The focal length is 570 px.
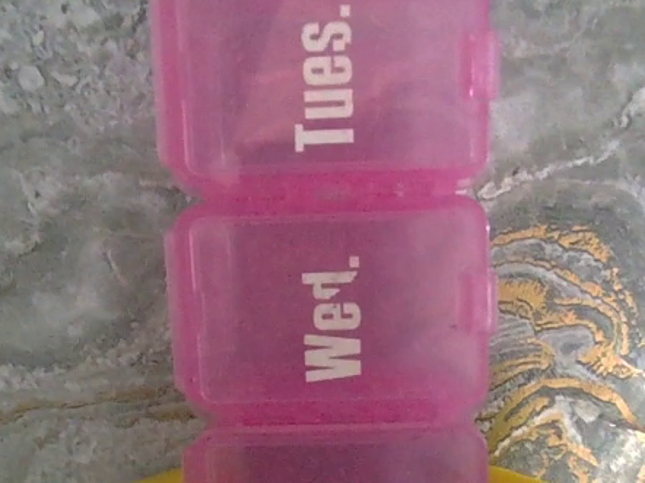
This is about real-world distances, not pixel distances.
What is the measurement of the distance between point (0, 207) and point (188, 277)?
0.145ft

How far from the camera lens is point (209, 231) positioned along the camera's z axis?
7.0cm

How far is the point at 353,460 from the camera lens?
2.74 inches

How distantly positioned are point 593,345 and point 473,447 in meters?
0.04

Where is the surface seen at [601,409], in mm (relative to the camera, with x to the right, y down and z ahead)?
(47, 28, 93)

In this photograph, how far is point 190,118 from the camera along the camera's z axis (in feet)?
0.23

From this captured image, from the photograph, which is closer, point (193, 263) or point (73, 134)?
point (193, 263)

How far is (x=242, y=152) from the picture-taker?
6.9cm

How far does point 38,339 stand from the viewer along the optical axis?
0.10 meters

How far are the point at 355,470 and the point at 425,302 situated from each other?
0.075 ft

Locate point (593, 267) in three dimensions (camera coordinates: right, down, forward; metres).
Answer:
(0.044, 0.004, 0.091)

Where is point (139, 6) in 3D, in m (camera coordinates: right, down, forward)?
(-0.028, -0.036, 0.091)

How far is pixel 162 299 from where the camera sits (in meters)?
0.09

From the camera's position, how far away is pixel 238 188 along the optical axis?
0.07 metres

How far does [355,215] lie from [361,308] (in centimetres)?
1.1

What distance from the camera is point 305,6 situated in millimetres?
68

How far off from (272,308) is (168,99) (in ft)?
0.09

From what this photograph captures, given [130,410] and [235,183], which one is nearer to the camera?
[235,183]

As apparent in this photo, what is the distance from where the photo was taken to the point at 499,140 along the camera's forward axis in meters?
0.09
